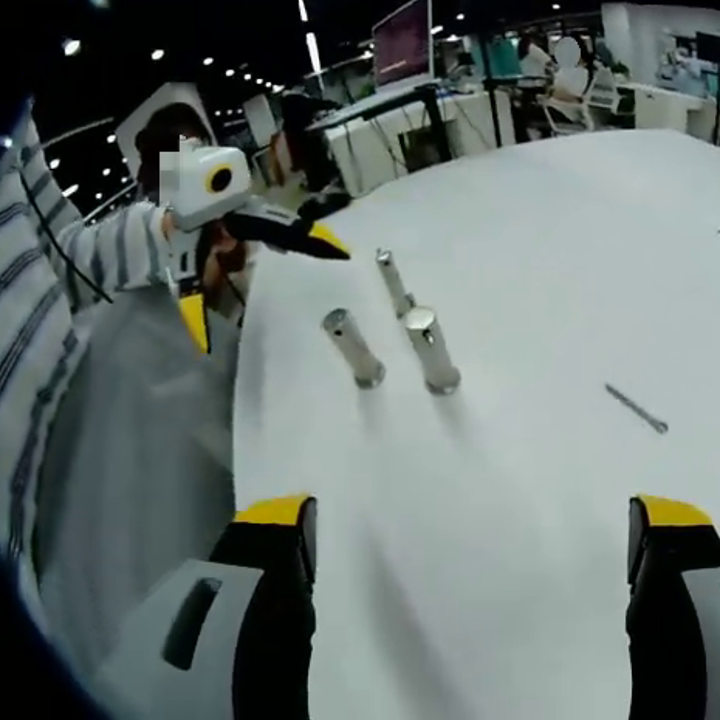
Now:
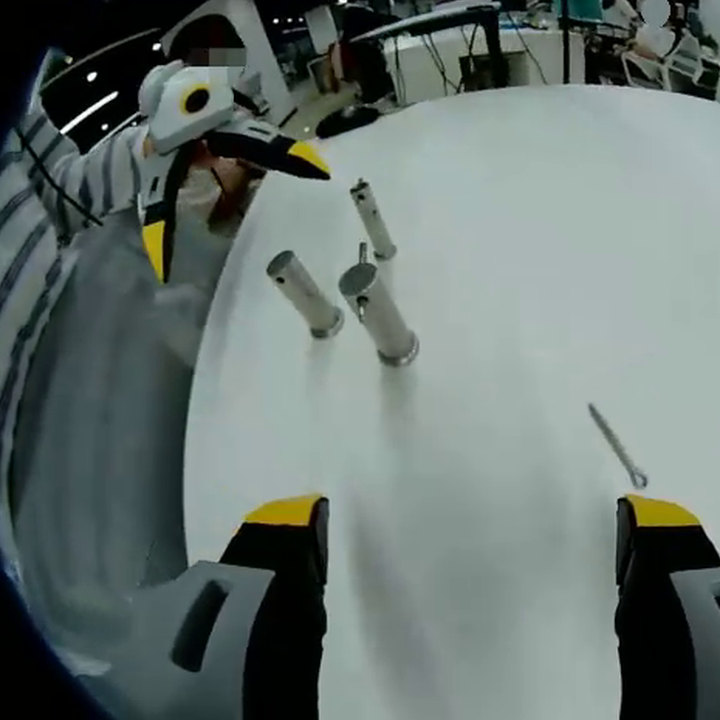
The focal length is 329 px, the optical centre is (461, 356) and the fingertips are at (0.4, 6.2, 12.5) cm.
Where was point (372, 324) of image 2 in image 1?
[429, 357]
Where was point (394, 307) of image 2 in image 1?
[442, 343]
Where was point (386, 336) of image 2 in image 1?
[439, 368]
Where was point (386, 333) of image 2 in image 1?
[437, 368]
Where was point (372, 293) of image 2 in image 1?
[432, 327]
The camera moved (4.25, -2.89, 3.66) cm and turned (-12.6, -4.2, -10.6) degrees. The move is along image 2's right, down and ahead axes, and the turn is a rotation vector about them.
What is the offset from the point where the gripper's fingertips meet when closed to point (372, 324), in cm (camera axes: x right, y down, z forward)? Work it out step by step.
Same point in image 1: (429, 357)
Lens distortion: small
With the camera's turn undone = (429, 357) rotated by (12.6, 4.2, 10.6) degrees = (460, 280)
Parallax in x = 460 - 372 = 88 px
Pixels from centre = 460 - 461 = -1 px
Depth = (focal length * move right - pixels from centre * move ahead) / parallax = (329 * 4.25 - (-1) * 3.66) / 88 = (1398.25 - (-3.66)) / 88 = 1401.91 / 88 = 15.9 cm
Right of the camera ~ -4.5 cm
Down from the camera ~ -1.6 cm
Offset = (right, down, depth) - fingertips = (-4.5, -1.6, 15.9) - (0.4, 6.2, 12.5) = (-4.9, -7.8, 3.4) cm
Between the fingers? no
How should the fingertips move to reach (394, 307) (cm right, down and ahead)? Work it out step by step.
Same point in image 1: (442, 343)
Lens distortion: small
With the camera's turn undone = (442, 343) rotated by (12.6, 4.2, 10.6) degrees = (476, 268)
Parallax in x = 476 - 394 = 82 px
Pixels from centre = 476 - 461 = 15 px
Depth = (focal length * move right - pixels from centre * move ahead) / parallax = (329 * 4.25 - 15 * 3.66) / 82 = (1398.25 - 54.9) / 82 = 1343.35 / 82 = 16.4 cm
Right of the camera = (x - centre x) * depth / focal length = (394 - 461) * 16.4 / 329 = -3.3 cm
Down from the camera = (y - centre y) * depth / focal length = (307 - 356) * 16.4 / 329 = -2.4 cm
Offset = (right, down, depth) - fingertips = (-3.3, -2.4, 16.4) - (0.4, 6.2, 12.5) = (-3.7, -8.6, 3.9) cm
Between the fingers? no
